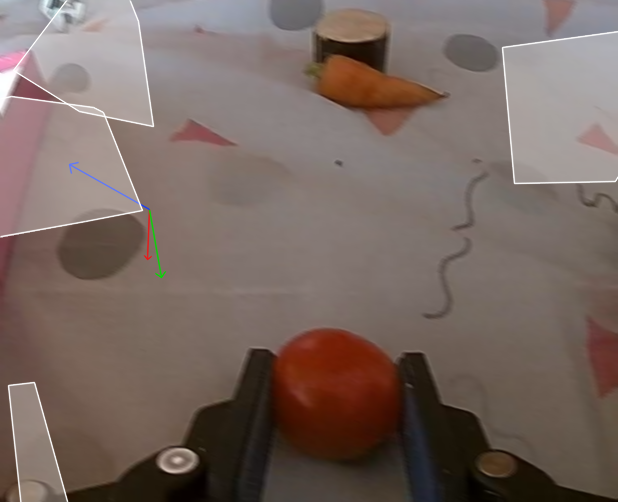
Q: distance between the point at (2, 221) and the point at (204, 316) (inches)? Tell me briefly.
Around 3.1 in.

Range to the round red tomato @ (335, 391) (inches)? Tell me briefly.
4.0 in or so.

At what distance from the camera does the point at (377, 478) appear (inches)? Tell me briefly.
Around 4.3 in.

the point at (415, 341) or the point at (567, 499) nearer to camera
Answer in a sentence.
The point at (567, 499) is nearer the lens.

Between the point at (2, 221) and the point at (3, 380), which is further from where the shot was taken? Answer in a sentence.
The point at (2, 221) is farther.

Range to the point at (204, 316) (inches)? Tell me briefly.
Looks like 5.5 in.

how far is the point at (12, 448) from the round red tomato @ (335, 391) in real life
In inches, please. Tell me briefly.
Best guess: 3.4 in.

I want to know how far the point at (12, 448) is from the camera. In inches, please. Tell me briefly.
4.3 in from the camera.

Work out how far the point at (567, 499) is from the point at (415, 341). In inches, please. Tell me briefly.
Best guess: 2.7 in.

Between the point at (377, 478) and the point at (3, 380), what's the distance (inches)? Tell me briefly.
roughly 4.1 in

